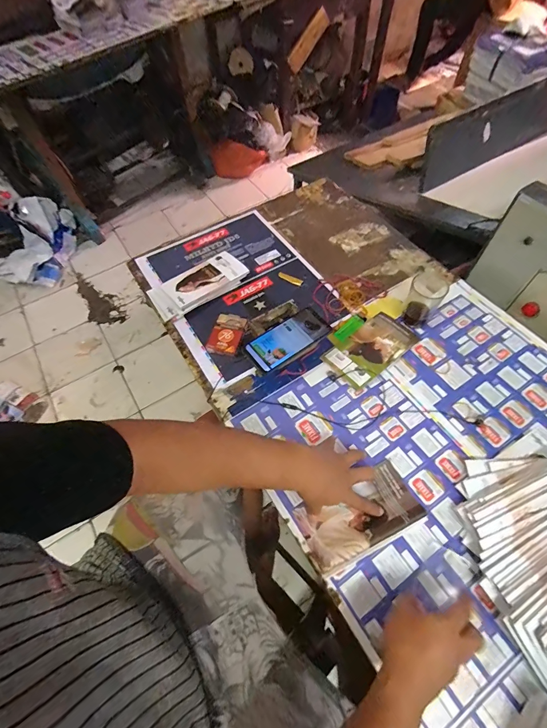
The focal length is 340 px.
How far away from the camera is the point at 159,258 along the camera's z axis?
0.82 meters

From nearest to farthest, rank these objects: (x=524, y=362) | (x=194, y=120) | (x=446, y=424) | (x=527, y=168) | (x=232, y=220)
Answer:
(x=446, y=424) → (x=524, y=362) → (x=232, y=220) → (x=527, y=168) → (x=194, y=120)

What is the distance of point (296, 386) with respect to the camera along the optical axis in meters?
0.63

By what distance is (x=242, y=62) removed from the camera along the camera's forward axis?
1.99 meters

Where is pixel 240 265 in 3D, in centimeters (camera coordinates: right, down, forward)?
(-7.3, -21.9, 75.0)

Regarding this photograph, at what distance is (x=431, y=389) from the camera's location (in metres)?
0.62

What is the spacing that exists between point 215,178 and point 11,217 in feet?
3.81

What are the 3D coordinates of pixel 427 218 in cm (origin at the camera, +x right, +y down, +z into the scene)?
(48.6, -46.3, 107.2)

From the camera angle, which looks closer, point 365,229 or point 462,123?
point 365,229

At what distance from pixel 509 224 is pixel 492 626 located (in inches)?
26.71

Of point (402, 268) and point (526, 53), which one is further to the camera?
point (526, 53)

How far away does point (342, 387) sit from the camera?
0.62 m

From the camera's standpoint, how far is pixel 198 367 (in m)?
0.66

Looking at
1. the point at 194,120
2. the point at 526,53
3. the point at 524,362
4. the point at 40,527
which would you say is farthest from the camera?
the point at 194,120

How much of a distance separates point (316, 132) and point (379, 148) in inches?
47.81

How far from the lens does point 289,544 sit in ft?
3.61

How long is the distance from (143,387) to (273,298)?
3.147 ft

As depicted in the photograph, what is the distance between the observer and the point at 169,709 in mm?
293

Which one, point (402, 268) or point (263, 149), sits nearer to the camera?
point (402, 268)

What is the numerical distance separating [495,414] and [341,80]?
96.54 inches

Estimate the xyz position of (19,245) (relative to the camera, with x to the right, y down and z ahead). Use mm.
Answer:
(-1521, -711, 2029)

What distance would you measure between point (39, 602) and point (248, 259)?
2.370 feet

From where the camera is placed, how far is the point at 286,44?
1.82 m
